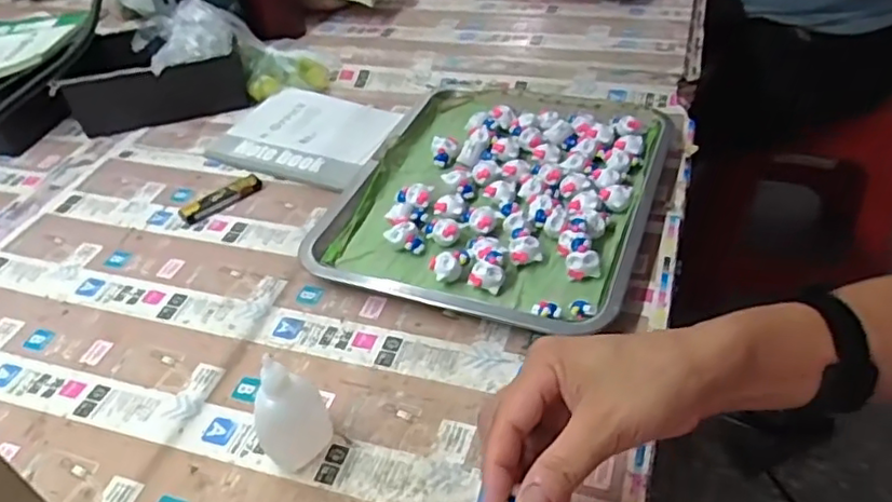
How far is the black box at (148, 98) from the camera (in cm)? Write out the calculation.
Edges: (56, 90), (239, 55)
Real size ≈ 21.7 cm
Apparent size = √((239 − 56)² + (90 − 55)²) = 186 px
Focal length ≈ 670 px
Distance = focal length × real size ÷ apparent size = 670 × 21.7 ÷ 186 = 78.2 cm
